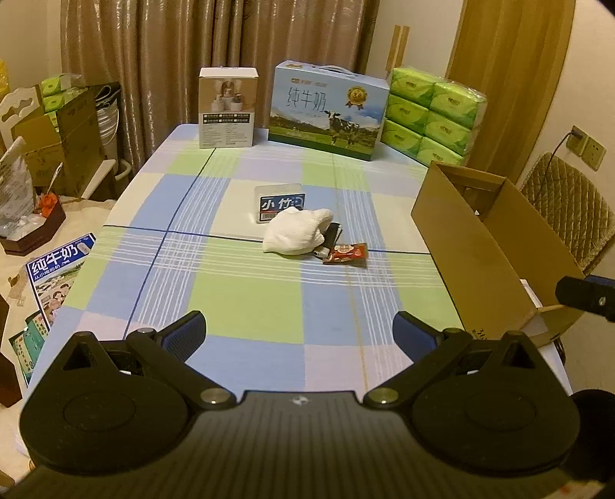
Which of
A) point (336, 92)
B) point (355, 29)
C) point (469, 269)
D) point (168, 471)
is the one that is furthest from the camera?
point (355, 29)

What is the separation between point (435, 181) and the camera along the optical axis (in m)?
0.463

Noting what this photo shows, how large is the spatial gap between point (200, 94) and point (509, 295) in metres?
0.675

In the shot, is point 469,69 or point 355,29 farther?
point 355,29

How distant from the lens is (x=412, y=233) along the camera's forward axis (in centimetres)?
51.8

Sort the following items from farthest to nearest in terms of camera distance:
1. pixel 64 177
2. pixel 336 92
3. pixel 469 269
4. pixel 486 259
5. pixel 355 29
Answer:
1. pixel 355 29
2. pixel 64 177
3. pixel 336 92
4. pixel 469 269
5. pixel 486 259

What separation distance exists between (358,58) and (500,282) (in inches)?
57.46

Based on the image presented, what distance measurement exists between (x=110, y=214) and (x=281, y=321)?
0.368 m

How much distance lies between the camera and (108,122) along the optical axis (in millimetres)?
1145

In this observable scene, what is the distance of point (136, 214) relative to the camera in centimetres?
45.1

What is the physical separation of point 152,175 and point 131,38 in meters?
1.202

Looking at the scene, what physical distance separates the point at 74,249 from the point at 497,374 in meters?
0.812

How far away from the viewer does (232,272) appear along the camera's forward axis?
397mm

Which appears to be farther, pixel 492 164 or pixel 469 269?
pixel 492 164

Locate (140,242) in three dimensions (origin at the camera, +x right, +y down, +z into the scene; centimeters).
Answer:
(-25.6, -0.4, 41.0)

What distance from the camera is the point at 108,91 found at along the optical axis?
108.3cm

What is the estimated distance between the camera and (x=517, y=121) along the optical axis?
0.733 m

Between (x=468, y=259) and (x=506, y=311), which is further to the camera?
(x=468, y=259)

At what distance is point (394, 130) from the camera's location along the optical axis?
0.766 meters

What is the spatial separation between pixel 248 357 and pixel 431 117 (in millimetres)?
719

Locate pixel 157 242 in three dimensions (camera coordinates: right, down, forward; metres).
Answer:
(-0.226, -0.004, 0.416)

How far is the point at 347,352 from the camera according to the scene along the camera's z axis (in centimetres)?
32.8

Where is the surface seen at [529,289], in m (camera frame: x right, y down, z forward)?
(0.423, 0.083, 0.400)
